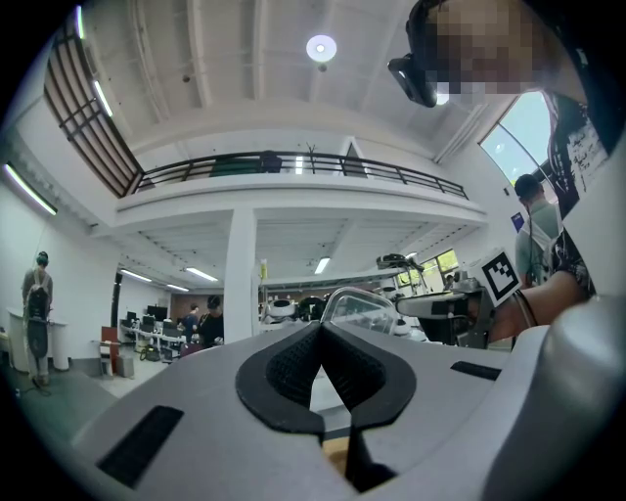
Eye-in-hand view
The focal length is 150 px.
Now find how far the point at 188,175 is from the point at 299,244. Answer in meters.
2.69 metres

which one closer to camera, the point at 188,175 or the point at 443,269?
The point at 188,175

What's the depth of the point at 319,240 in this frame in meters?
3.36 metres

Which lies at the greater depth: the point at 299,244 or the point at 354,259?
The point at 354,259

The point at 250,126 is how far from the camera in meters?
2.85 metres

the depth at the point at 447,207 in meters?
2.52 metres

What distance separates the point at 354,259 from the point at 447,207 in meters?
3.08 metres

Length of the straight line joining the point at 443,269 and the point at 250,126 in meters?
8.18 metres

